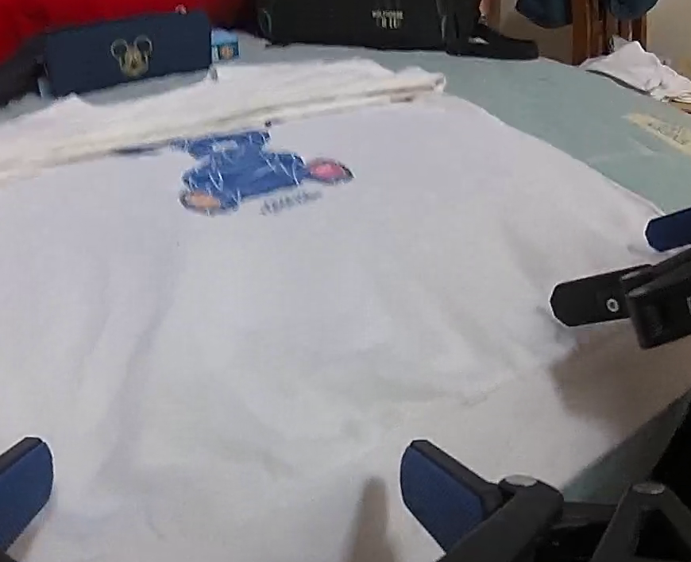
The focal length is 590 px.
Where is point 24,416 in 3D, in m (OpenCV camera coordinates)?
(-0.107, 0.046, 0.174)

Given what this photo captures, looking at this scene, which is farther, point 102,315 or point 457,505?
point 102,315

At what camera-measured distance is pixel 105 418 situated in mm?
179

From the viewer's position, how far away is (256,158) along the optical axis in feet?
1.221

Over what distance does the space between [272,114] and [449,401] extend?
314 mm

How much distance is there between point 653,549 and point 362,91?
45.3 cm

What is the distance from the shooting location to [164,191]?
1.083 ft

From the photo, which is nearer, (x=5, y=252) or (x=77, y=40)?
(x=5, y=252)

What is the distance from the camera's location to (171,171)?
1.165 ft

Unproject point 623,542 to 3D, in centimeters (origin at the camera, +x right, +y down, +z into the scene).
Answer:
(4.1, 3.6, 7.2)

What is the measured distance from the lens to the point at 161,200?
1.045ft

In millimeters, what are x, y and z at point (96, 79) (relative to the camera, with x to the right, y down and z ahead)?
(-274, -233, 604)

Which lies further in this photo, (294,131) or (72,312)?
(294,131)

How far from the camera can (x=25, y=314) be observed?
0.725 feet

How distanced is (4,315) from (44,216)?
9.9 centimetres

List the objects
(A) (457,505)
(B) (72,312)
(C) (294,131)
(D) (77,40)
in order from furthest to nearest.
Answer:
(D) (77,40)
(C) (294,131)
(B) (72,312)
(A) (457,505)

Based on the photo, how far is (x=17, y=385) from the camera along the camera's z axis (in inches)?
7.34

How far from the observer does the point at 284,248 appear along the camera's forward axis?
0.278 m

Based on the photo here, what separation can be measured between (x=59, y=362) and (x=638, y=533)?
0.638 feet

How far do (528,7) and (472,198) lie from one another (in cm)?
123.8

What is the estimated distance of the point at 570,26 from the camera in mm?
1318

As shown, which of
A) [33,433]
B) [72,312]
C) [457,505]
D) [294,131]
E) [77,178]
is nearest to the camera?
[457,505]

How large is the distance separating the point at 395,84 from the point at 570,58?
1.124 m
